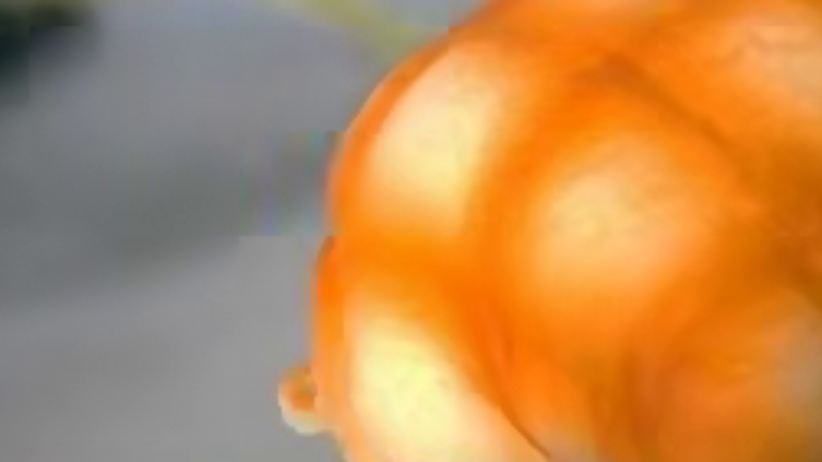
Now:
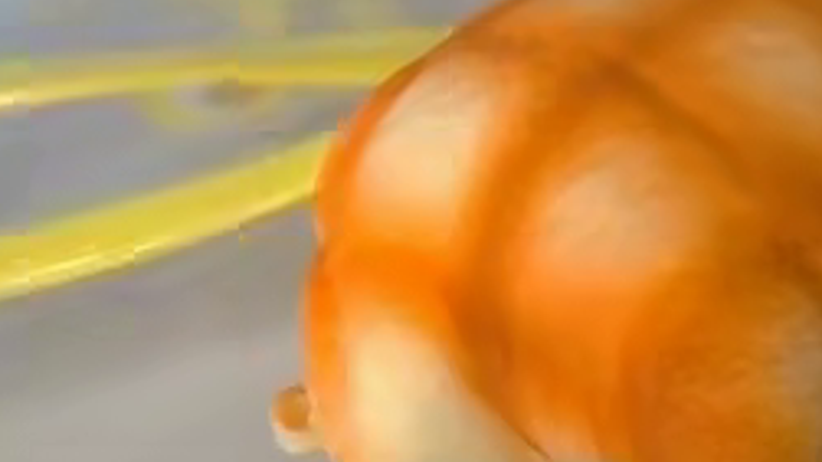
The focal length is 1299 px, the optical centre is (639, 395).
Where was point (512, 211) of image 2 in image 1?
moved
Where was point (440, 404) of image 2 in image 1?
moved
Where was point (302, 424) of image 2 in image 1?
moved
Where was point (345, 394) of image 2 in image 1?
moved
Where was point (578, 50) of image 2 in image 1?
moved
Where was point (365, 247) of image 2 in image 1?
moved
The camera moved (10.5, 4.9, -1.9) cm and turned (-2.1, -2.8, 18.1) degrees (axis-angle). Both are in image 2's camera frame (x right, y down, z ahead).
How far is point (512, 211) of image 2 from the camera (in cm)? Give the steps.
Match in image 1: it moved, so can't triangulate
Depth by eye ~ 8.8 cm
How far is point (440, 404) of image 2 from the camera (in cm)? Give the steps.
Match in image 1: it moved, so can't triangulate
Depth by eye ~ 9.1 cm
